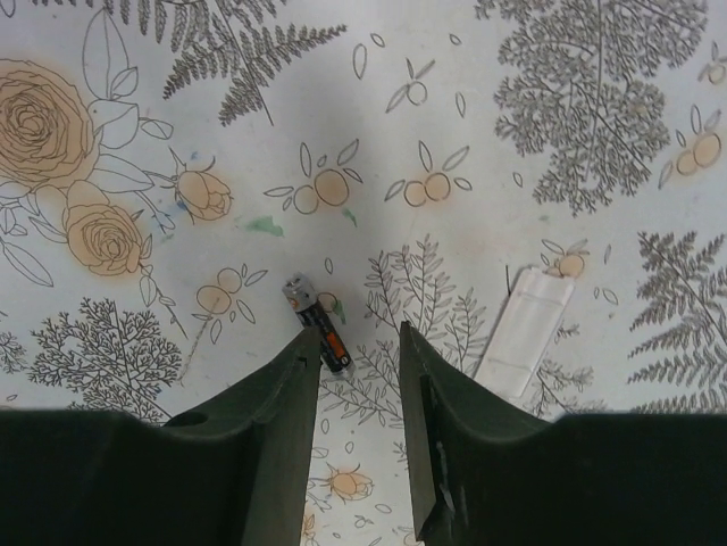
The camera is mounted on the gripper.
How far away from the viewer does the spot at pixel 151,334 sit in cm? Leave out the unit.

17.0

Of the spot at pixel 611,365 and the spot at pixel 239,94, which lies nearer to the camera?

spot at pixel 239,94

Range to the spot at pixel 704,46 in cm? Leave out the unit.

14.3

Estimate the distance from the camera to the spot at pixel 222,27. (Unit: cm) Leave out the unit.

13.5

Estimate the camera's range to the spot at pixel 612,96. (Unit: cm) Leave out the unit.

14.7

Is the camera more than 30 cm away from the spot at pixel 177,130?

no

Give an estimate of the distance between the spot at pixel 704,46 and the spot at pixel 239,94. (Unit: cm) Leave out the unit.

15.1

